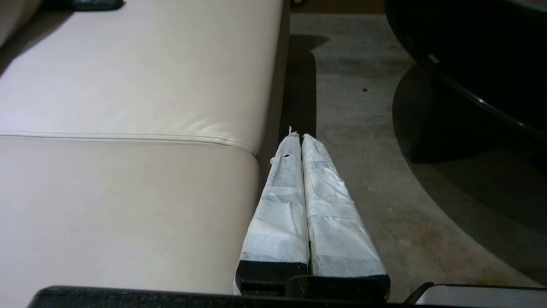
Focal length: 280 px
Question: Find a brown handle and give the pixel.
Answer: I can't find the brown handle in this picture.

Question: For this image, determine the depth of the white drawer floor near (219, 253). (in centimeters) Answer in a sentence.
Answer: No white drawer floor in view, so I can't say.

